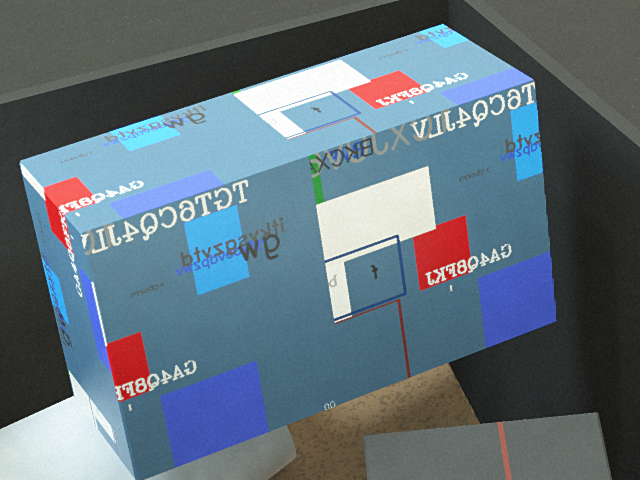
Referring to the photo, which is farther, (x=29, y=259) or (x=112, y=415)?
(x=29, y=259)

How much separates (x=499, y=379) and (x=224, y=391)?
242 mm

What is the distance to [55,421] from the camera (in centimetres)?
73.0

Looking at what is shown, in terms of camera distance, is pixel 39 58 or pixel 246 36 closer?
pixel 246 36

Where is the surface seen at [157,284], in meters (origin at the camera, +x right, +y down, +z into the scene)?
(-0.052, 0.014, 0.650)

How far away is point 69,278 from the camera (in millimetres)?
669

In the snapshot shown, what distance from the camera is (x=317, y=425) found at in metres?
0.787

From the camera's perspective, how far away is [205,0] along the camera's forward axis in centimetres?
324.3

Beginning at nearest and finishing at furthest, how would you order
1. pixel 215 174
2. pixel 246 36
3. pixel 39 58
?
pixel 215 174, pixel 246 36, pixel 39 58

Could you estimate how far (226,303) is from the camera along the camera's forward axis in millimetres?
665

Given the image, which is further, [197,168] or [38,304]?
[38,304]

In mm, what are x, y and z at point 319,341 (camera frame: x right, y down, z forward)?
(0, 35, 687)

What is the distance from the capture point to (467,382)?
3.037 ft

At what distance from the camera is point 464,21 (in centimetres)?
82.7

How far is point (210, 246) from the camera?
2.144 ft

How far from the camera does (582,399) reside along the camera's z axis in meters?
0.824

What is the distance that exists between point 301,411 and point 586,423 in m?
0.098

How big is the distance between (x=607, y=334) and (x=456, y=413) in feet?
0.223

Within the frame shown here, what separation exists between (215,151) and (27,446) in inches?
5.33

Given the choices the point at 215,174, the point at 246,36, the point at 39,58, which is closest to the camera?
the point at 215,174

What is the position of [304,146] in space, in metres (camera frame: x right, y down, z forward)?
(-0.005, -0.031, 0.663)

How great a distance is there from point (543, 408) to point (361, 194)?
8.78 inches

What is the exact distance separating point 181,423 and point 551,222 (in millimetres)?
202
